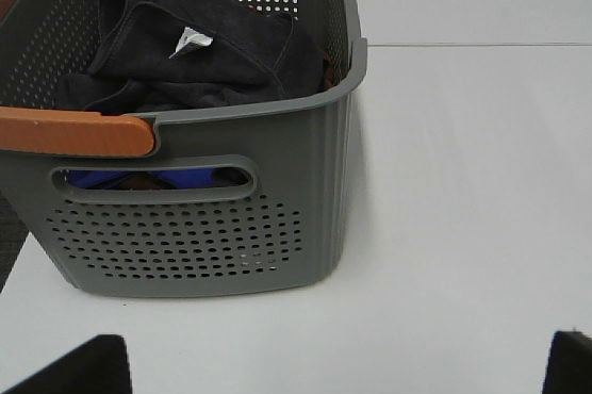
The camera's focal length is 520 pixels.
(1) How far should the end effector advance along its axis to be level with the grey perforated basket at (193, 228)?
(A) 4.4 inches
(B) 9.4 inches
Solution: B
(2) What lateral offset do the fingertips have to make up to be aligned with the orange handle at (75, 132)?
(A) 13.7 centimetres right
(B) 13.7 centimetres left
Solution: B
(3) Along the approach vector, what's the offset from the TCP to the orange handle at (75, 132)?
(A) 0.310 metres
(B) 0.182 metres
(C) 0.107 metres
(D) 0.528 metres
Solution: B
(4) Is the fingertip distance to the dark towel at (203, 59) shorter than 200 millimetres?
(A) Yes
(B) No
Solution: B
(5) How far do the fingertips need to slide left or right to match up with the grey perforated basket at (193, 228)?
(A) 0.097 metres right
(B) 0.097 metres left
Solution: B
